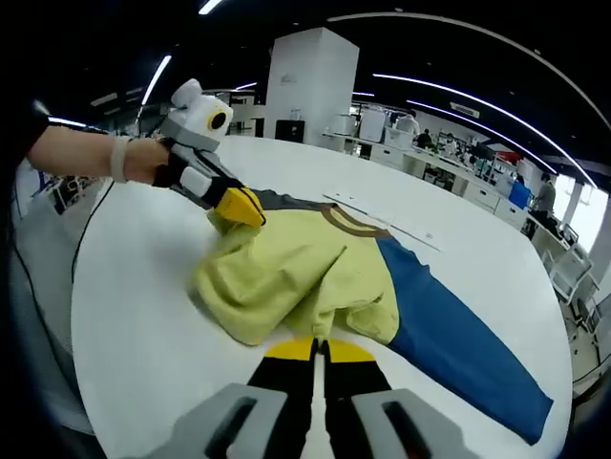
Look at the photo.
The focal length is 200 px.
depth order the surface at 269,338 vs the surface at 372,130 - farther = the surface at 372,130
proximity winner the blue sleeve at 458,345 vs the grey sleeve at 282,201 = the blue sleeve
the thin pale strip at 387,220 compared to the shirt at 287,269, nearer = the shirt
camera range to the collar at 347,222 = 36.0 centimeters
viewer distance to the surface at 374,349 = 17.2 centimeters
